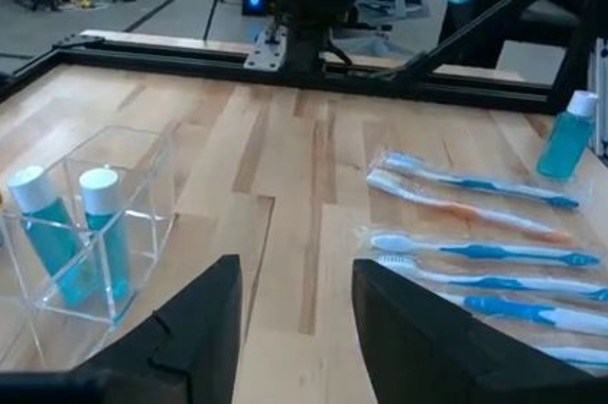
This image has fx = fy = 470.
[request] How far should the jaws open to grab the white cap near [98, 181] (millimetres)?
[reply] 22 millimetres
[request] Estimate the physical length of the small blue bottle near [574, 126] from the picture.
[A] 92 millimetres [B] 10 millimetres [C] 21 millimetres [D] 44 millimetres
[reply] A
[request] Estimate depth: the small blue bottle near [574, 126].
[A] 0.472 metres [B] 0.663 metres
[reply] A
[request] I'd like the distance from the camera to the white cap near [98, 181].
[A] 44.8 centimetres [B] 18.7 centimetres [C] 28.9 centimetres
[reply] C
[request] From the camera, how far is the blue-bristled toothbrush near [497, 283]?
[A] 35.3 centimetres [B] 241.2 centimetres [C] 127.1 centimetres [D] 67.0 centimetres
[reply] A
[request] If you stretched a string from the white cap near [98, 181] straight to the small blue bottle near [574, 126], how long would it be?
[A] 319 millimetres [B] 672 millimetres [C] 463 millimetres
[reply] C
